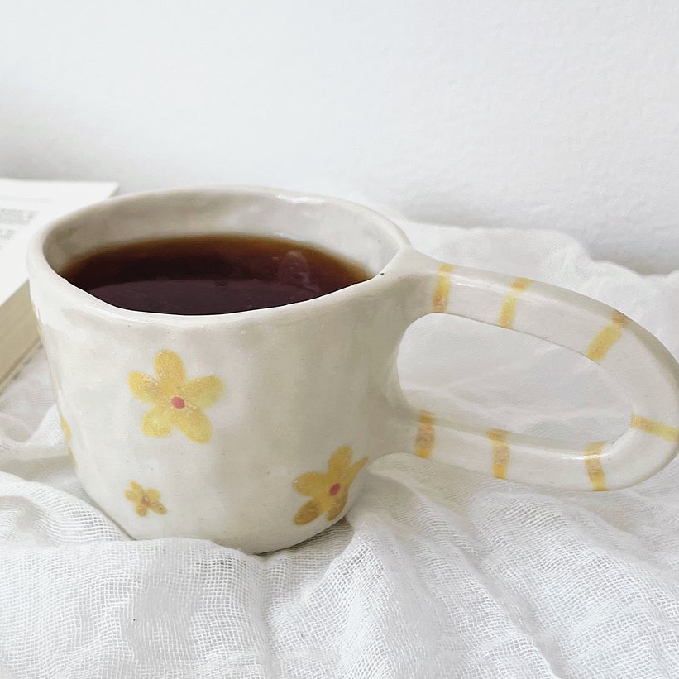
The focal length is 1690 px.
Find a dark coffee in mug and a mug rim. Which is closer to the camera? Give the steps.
Dark coffee in mug: at (212, 273), depth ≈ 42.8 cm
Mug rim: at (212, 319), depth ≈ 37.4 cm
Compare the depths: 37.4 < 42.8
Answer: mug rim
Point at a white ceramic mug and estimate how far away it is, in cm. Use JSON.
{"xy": [307, 373], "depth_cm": 38.0}
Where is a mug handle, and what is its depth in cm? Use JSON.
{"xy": [575, 333], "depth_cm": 37.7}
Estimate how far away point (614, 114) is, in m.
0.55
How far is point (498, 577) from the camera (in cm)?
40.4
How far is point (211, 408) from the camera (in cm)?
38.3
